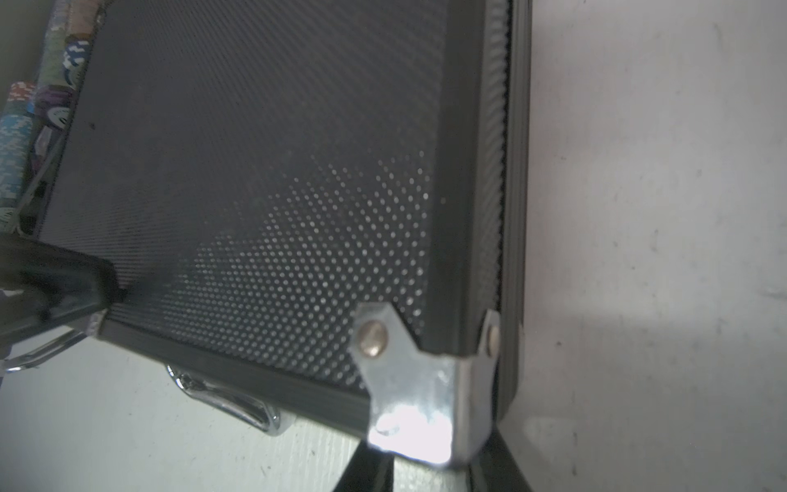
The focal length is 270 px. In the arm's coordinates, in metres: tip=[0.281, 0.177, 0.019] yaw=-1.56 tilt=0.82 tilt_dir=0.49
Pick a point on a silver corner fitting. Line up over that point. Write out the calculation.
Silver corner fitting: pixel (408, 395)
Where the gripper would land: (422, 403)
Error right in the image ≈ 0.021 m (measured parallel to the ground, though from here the point appears left of the landing spot)
Error up in the image ≈ 0.015 m
Image right, in the arm's axes = (cos(yaw), sin(yaw)) = (cos(-1.56), sin(-1.56)) = (0.011, -1.000)
Image up, in the arm's axes = (-sin(yaw), cos(yaw)) = (1.000, 0.011)
Move = error right × image right + error up × image up = 0.021 × (0.011, -1.000) + 0.015 × (1.000, 0.011) = (0.015, -0.021) m
New position = tip + move = (0.281, 0.177) + (0.015, -0.021) = (0.296, 0.156) m
Length of the move = √(0.015² + (-0.021)²) = 0.026 m
Lined up to begin with (within 0.02 m)? 0.026 ≥ 0.02, so no
